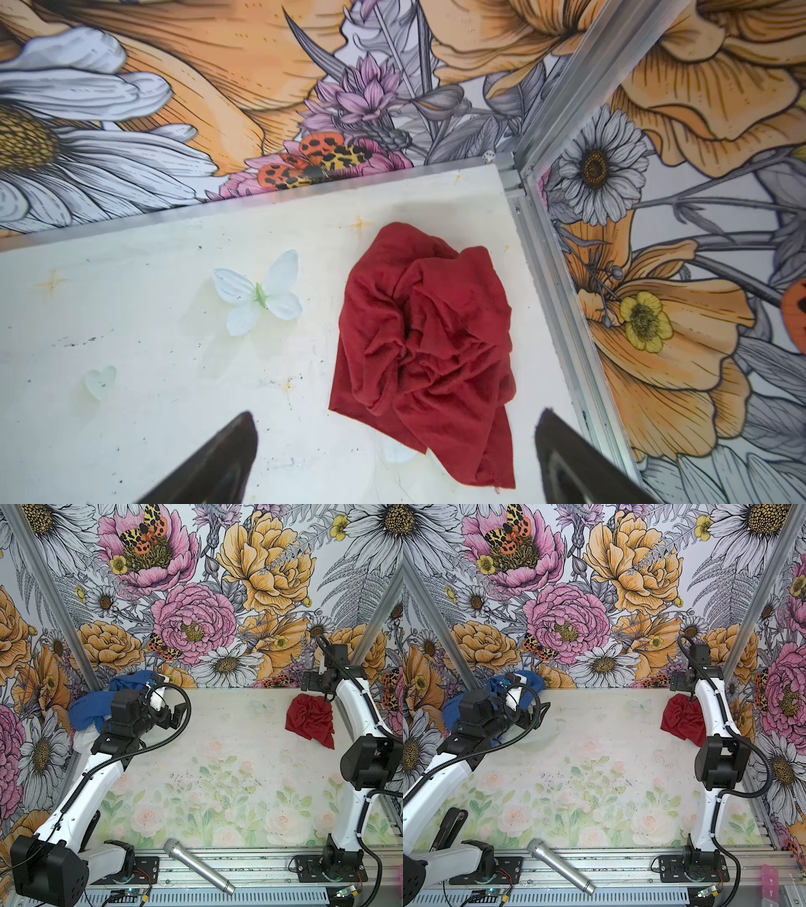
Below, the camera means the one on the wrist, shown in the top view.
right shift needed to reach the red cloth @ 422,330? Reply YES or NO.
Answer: YES
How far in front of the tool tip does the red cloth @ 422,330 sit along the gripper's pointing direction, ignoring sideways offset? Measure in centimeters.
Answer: 14.8 cm forward.
